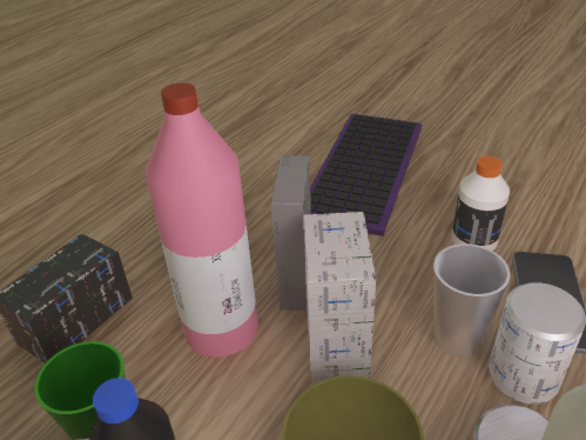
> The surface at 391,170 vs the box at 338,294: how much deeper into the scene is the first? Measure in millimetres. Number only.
361
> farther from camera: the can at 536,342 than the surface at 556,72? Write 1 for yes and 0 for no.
0
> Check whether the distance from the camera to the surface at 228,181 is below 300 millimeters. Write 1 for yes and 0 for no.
0
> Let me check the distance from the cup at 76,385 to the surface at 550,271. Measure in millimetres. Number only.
572
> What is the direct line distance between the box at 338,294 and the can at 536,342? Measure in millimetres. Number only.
190
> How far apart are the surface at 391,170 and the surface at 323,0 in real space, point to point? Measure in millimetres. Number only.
817
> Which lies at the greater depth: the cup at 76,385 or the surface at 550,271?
surface at 550,271
